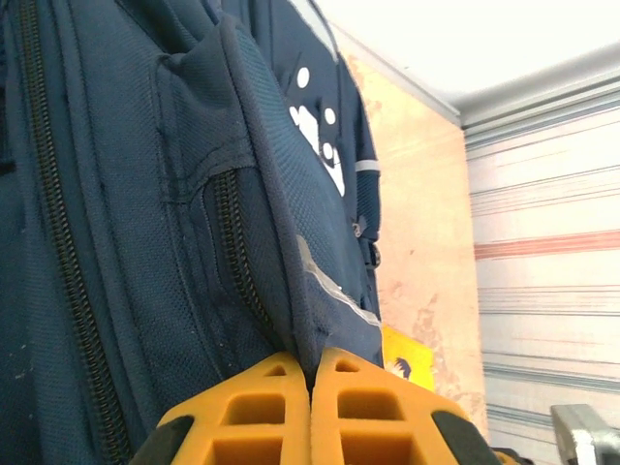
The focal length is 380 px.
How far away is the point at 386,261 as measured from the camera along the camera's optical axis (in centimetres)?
48.6

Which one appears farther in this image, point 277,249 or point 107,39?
point 107,39

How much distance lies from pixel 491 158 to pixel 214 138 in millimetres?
766

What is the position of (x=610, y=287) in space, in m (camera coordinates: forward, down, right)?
(0.594, 0.091, 0.485)

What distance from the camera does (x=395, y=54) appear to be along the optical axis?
0.64m

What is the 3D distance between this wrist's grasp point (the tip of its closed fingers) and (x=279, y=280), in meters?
0.03

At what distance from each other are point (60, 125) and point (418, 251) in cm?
50.1

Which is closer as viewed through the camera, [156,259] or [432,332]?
[156,259]

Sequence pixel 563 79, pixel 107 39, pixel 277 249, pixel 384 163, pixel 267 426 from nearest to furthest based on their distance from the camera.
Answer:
pixel 267 426 < pixel 277 249 < pixel 107 39 < pixel 384 163 < pixel 563 79

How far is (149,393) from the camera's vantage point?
0.10m

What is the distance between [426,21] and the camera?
1.823 feet

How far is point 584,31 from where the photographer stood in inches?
22.58

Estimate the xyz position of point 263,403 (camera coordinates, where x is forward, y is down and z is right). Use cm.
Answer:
(7.3, 3.3, -0.8)

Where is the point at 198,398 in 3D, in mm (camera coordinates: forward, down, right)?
(70, 31, -20)

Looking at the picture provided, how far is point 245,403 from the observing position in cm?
7.2

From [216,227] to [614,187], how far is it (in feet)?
2.40

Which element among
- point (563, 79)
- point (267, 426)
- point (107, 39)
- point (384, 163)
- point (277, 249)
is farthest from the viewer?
point (563, 79)

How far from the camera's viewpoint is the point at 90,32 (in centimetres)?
10.9

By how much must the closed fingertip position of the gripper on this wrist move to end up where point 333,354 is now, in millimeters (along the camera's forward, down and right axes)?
(-8, -6, 6)

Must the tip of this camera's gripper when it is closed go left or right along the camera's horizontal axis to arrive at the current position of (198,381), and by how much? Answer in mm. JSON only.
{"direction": "left", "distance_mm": 29}

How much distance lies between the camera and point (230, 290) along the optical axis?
0.314 ft

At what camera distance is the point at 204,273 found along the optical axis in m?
0.10

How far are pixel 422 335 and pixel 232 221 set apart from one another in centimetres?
49.4

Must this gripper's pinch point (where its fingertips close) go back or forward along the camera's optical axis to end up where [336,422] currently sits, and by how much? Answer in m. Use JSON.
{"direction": "back", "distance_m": 0.033}

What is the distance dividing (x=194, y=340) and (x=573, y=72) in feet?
2.66

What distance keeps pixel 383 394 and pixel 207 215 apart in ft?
0.20

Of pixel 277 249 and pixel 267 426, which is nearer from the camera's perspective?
pixel 267 426
